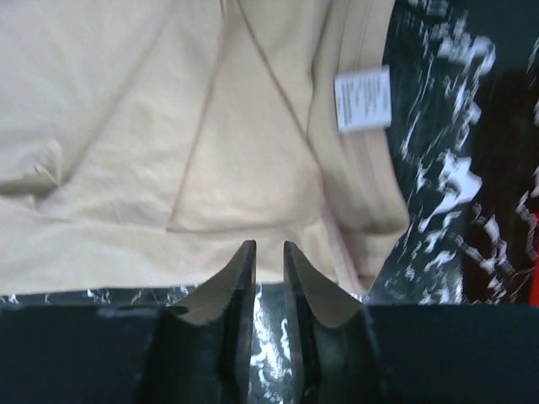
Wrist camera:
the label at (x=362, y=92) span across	31 mm
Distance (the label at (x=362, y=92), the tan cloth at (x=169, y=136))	125 mm
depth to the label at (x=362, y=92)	187 mm
